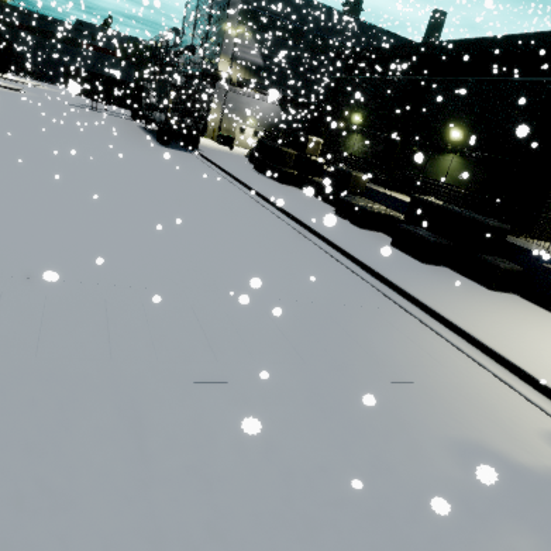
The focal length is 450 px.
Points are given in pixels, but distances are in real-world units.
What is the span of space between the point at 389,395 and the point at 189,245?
6.52m

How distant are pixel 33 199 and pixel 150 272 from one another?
507cm

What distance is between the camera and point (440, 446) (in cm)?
556

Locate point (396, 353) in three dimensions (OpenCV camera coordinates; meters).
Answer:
(2.18, 1.41, 8.00)

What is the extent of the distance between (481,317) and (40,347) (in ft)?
30.0

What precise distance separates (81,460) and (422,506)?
336cm

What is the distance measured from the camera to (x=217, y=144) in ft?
143

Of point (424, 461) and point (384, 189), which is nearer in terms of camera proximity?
point (424, 461)

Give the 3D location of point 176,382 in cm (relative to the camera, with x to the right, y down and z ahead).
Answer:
(-122, 133, 549)

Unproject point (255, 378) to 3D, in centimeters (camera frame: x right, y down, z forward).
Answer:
(-27, 141, 605)

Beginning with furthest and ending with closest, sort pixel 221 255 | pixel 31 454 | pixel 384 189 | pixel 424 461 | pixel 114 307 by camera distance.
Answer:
1. pixel 384 189
2. pixel 221 255
3. pixel 114 307
4. pixel 424 461
5. pixel 31 454

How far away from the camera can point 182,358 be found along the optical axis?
6.08 m

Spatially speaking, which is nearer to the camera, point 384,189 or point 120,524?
point 120,524

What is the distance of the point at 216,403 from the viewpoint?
527cm

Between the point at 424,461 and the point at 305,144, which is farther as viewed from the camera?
the point at 305,144

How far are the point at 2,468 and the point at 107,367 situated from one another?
186 centimetres

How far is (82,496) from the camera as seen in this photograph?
142 inches

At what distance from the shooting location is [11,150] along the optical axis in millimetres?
17304

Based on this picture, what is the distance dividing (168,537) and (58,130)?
2745 centimetres

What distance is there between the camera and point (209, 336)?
689 cm

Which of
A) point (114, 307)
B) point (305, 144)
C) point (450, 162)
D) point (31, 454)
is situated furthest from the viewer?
point (305, 144)

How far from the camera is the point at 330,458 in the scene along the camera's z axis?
4.81 m

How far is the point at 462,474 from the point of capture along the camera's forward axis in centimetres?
511
